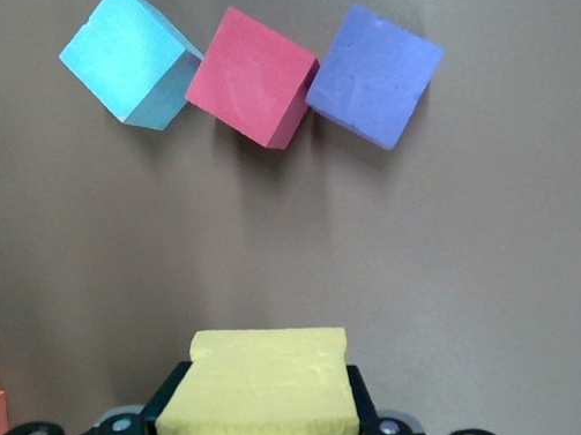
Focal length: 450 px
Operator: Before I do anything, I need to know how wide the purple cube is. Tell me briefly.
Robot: Measured across, the purple cube comes to 5.7 cm.
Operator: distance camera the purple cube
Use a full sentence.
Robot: The image puts the purple cube at a depth of 25.1 cm.
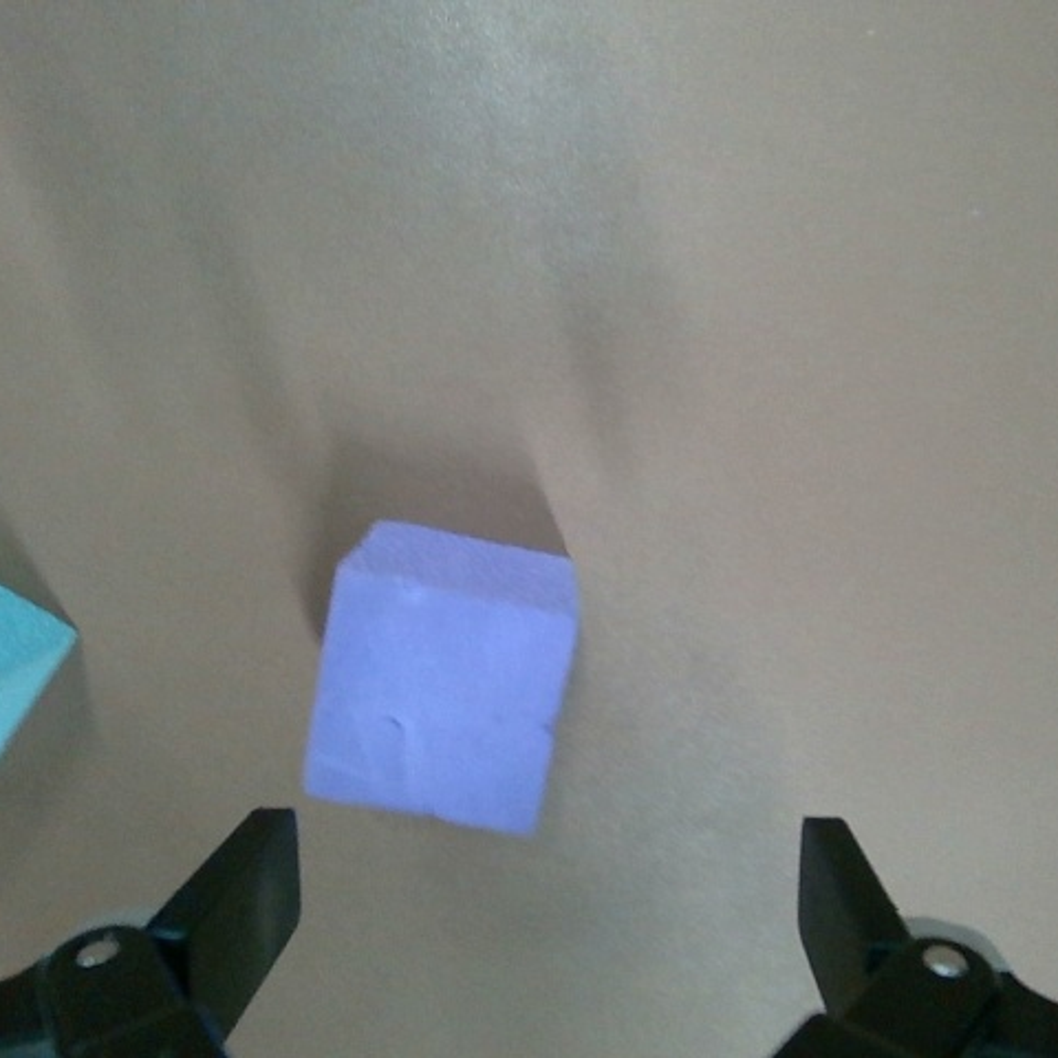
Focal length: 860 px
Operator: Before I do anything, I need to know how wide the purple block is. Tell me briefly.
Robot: Measured across, the purple block comes to 5.8 cm.
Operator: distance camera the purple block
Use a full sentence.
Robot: The image puts the purple block at a depth of 20.4 cm.
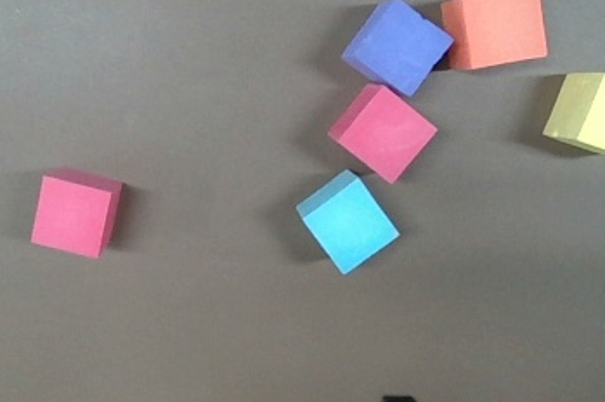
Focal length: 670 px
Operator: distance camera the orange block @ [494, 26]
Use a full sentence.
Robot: The image puts the orange block @ [494, 26] at a depth of 54.0 cm.
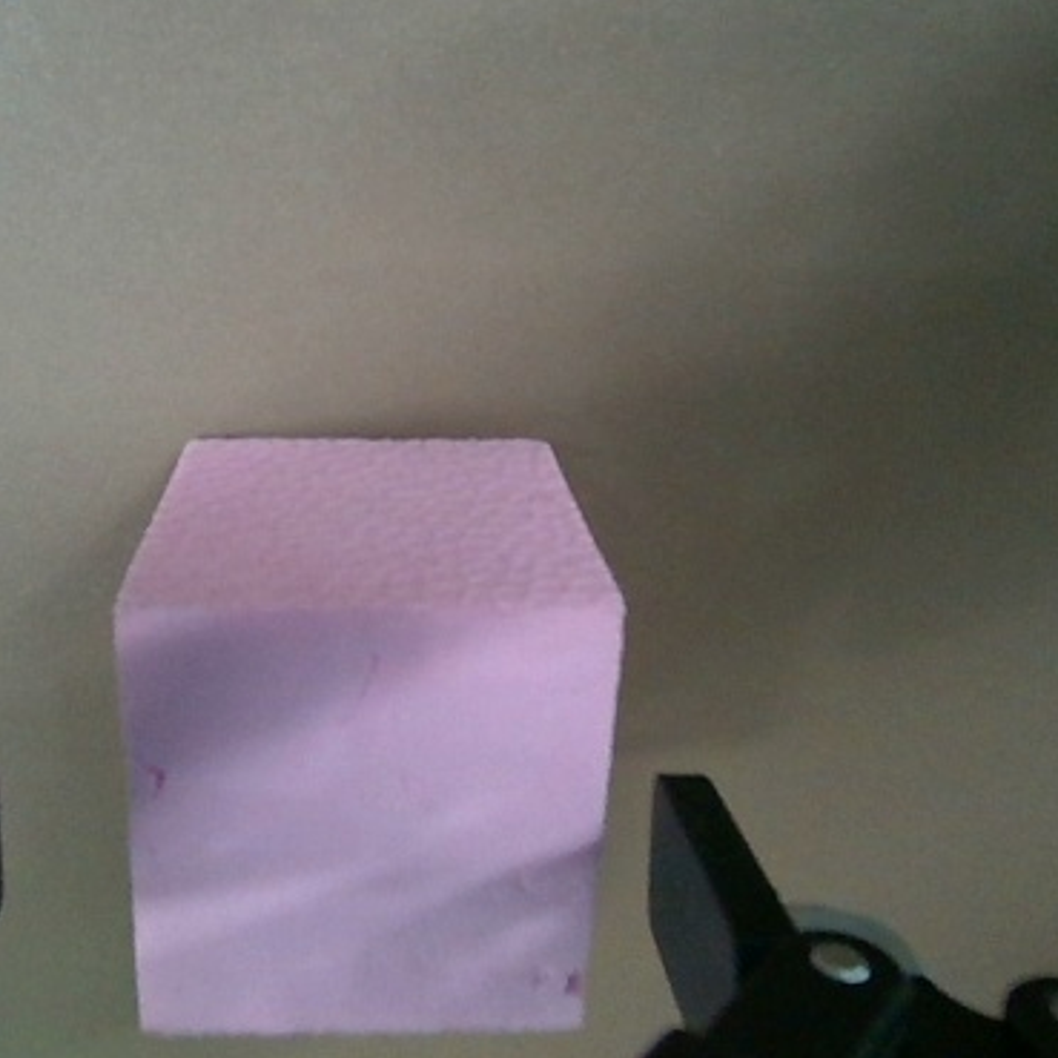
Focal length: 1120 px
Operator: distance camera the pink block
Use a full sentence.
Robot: The image puts the pink block at a depth of 12.8 cm.
